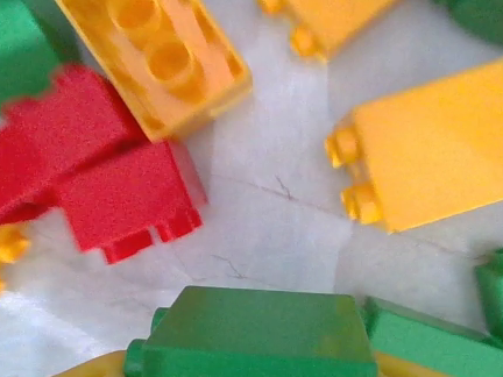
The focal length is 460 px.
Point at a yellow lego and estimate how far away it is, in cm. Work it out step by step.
Pixel: (446, 147)
Endpoints: (414, 88), (455, 213)
Size in the image = sqrt((455 - 414)^2 + (213 - 88)^2) = 132 px
Physical size ≈ 3.1 cm
Depth = focal length * physical size / size in the image = 460 * 3.1 / 132 = 10.8 cm
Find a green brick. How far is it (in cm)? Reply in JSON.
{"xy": [457, 350], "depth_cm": 12.4}
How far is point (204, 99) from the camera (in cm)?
12.1
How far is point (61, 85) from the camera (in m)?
0.11
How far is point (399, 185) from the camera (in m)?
0.11
